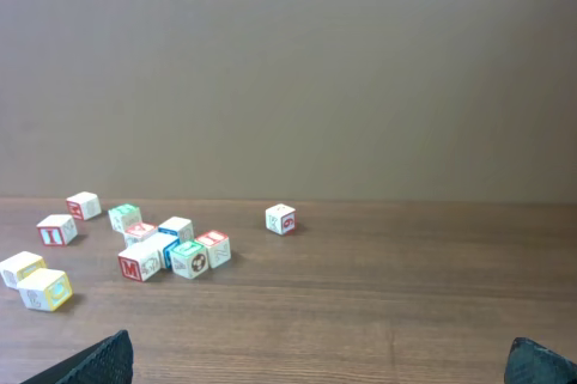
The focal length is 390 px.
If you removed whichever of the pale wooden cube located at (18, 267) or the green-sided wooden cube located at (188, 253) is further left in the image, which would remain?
The green-sided wooden cube.
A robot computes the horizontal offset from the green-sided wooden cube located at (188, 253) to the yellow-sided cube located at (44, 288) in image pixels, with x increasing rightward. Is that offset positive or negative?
Negative.
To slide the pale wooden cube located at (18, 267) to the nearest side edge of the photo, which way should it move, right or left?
Left.
